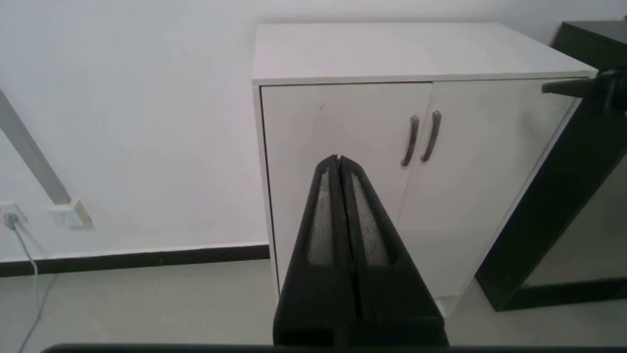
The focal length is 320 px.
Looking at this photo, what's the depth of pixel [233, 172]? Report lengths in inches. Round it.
From the viewpoint of this photo, pixel [233, 172] is 32 inches away.

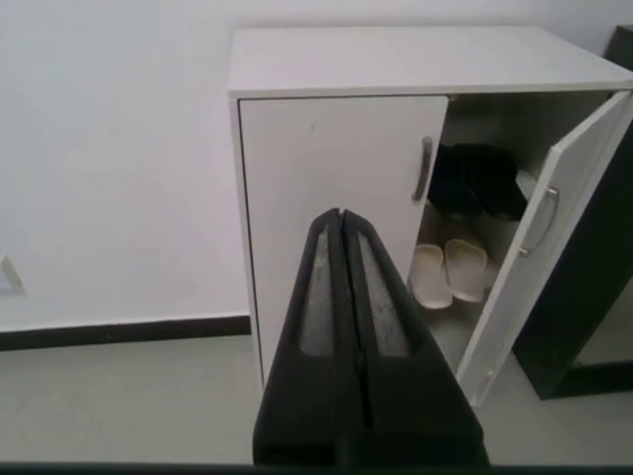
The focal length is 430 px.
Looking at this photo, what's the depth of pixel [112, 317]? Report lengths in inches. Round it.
From the viewpoint of this photo, pixel [112, 317] is 39 inches away.

